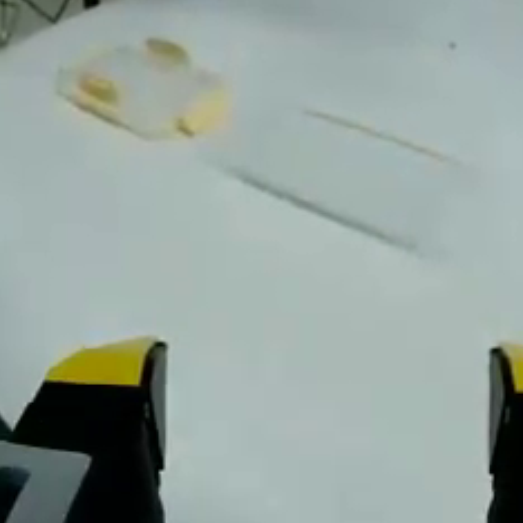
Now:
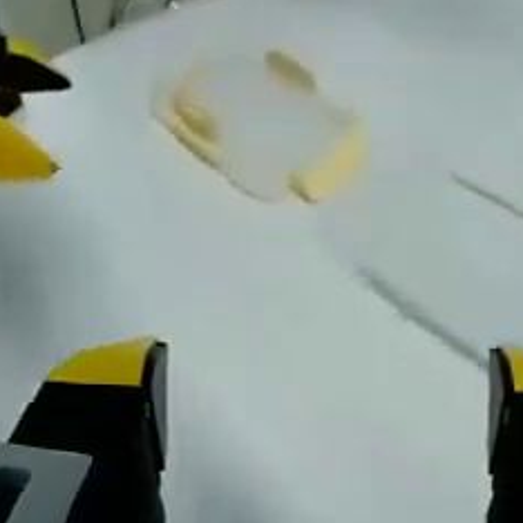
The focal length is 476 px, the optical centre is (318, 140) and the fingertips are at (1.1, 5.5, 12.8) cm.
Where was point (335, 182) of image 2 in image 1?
[211, 120]
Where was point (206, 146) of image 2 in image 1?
[107, 107]
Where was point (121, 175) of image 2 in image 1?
[38, 136]
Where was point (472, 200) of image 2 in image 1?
[326, 124]
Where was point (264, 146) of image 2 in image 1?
[153, 102]
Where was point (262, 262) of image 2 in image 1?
[160, 176]
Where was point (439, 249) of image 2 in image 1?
[298, 156]
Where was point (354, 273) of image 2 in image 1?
[230, 175]
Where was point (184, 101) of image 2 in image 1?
[89, 77]
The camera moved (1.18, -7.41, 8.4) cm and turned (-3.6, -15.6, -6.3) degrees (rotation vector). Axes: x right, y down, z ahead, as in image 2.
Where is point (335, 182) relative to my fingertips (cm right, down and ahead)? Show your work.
Same point in image 1: (211, 120)
Lens distortion: small
Without the rotation = (211, 120) rotated by (3.6, 15.6, 6.3) degrees = (346, 86)
Disparity in y = 86 − 182 = -96 px
Pixels from centre = 86 − 140 = -54 px
Depth = (focal length × move down − pixels from centre × move ahead) ÷ disparity = (476 × (-7.41) − (-54) × 8.4) ÷ (-96) = (-3527.16 − (-453.6)) ÷ (-96) = -3073.56 ÷ (-96) = 32.0 cm
Right of the camera = (x − centre x) × depth ÷ focal length = (335 − 318) × 32.0 ÷ 476 = 1.1 cm
Down from the camera = (y − centre y) × depth ÷ focal length = (182 − 140) × 32.0 ÷ 476 = 2.8 cm
From the fingertips = (right, down, depth) − fingertips = (1.1, 2.8, 32.0) − (1.1, 5.5, 12.8) = (0.0, -2.7, 19.2) cm
Between the fingers? no
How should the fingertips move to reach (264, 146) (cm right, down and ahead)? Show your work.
Same point in image 1: (153, 102)
Lens distortion: small
Without the rotation = (153, 102) rotated by (3.6, 15.6, 6.3) degrees = (294, 64)
Disparity in y = 64 − 146 = -82 px
Pixels from centre = 64 − 140 = -76 px
Depth = (focal length × move down − pixels from centre × move ahead) ÷ disparity = (476 × (-7.41) − (-76) × 8.4) ÷ (-82) = (-3527.16 − (-638.4)) ÷ (-82) = -2888.76 ÷ (-82) = 35.2 cm
Right of the camera = (x − centre x) × depth ÷ focal length = (264 − 318) × 35.2 ÷ 476 = -4.0 cm
Down from the camera = (y − centre y) × depth ÷ focal length = (146 − 140) × 35.2 ÷ 476 = 0.4 cm
From the fingertips = (right, down, depth) − fingertips = (-4.0, 0.4, 35.2) − (1.1, 5.5, 12.8) = (-5.1, -5.1, 22.4) cm
Between the fingers? no
